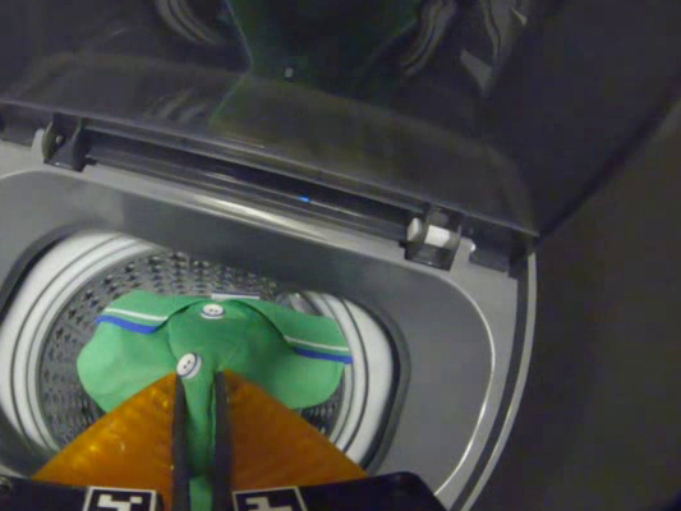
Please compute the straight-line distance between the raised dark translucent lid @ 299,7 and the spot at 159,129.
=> 11.0 centimeters
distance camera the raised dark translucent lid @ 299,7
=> 13.3 centimeters
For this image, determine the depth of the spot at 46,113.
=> 17.5 centimeters
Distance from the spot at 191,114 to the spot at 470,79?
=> 13.9 centimeters
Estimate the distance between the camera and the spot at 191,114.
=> 18.6 centimeters
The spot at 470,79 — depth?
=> 15.9 centimeters
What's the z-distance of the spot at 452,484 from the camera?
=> 19.5 centimeters
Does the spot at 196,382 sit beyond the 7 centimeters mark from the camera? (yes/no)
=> yes
